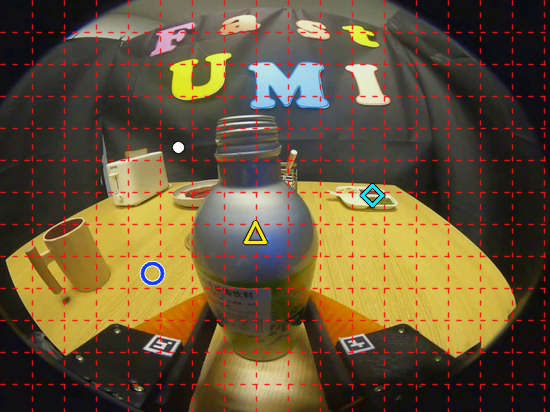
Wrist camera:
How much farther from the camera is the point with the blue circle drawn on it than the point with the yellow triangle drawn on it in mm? 152
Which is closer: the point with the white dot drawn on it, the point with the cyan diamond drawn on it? point with the cyan diamond drawn on it
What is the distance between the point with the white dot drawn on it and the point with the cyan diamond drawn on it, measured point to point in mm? 809
